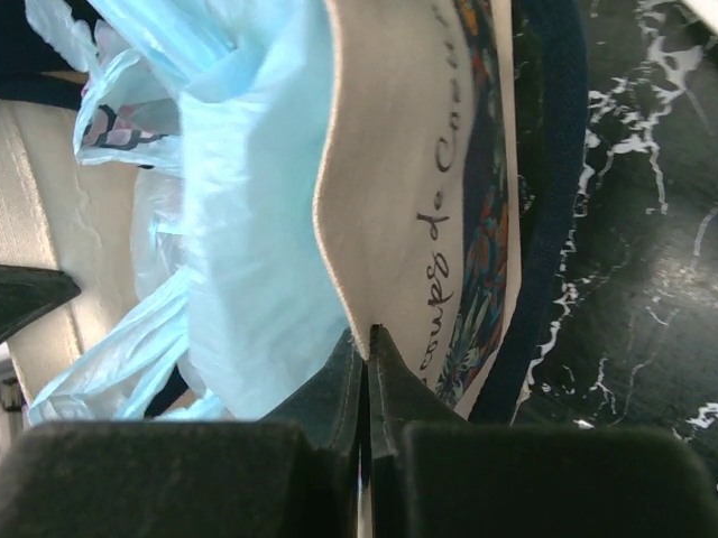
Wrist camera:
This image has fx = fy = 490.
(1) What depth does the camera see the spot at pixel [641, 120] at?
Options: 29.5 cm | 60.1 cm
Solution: 29.5 cm
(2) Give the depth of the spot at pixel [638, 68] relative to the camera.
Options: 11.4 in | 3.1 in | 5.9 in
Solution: 11.4 in
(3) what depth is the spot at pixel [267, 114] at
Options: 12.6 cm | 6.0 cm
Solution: 12.6 cm
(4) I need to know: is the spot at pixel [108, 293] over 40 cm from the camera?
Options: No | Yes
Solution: No
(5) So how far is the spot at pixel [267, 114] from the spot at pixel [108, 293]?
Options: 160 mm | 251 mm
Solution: 160 mm
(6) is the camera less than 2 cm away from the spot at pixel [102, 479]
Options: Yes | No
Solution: No
